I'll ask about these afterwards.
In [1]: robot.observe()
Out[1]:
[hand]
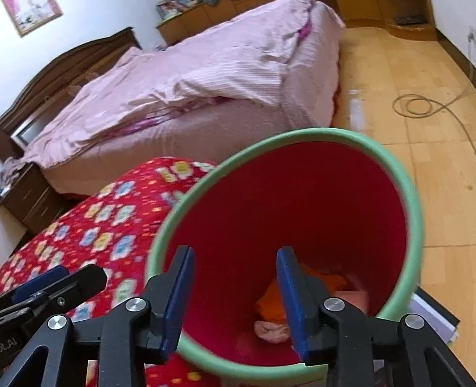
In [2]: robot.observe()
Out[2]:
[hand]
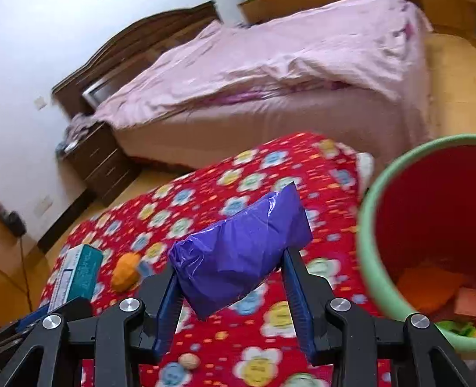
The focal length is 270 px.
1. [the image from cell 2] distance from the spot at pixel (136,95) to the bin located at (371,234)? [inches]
77.3 inches
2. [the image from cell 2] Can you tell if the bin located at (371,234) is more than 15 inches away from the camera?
no
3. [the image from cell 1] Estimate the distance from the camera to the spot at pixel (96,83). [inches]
83.2 inches
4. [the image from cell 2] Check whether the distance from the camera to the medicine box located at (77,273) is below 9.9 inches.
yes
